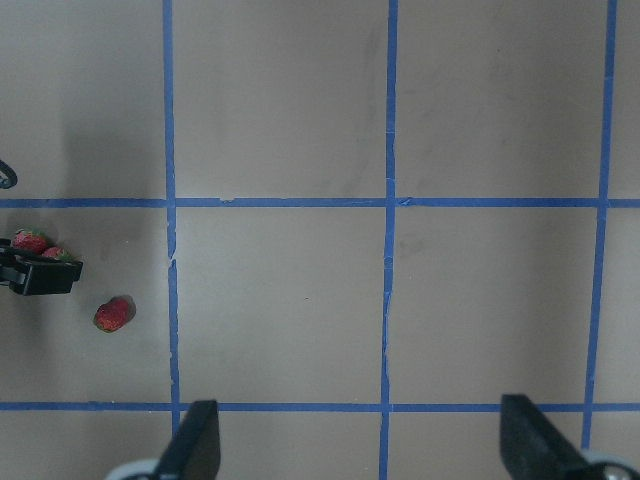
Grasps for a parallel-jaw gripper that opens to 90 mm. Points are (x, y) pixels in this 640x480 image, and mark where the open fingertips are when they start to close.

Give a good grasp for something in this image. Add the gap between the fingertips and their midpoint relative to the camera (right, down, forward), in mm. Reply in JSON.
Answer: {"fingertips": [[102, 294], [128, 333]], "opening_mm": 52, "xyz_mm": [-232, 81, 522]}

